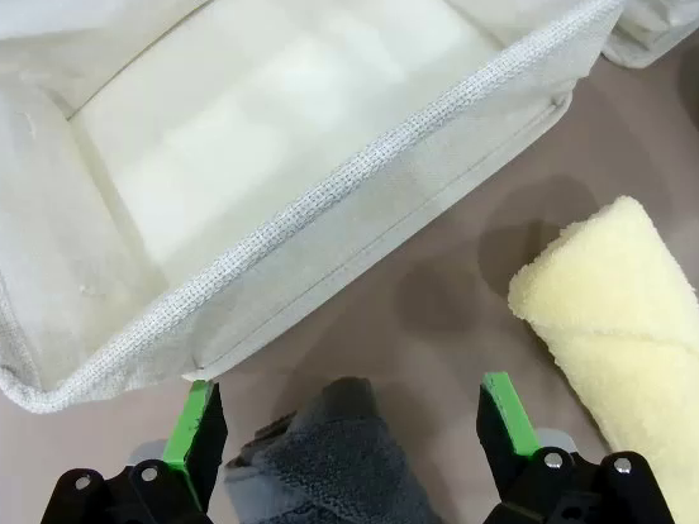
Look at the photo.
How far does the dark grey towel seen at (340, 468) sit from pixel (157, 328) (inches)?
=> 4 in.
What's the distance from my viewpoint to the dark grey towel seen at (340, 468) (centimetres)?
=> 16 cm.
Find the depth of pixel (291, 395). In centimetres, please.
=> 24 cm.
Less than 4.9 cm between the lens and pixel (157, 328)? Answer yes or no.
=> No.
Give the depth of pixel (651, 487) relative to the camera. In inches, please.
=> 3 in.
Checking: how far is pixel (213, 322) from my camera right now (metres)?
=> 0.16 m.
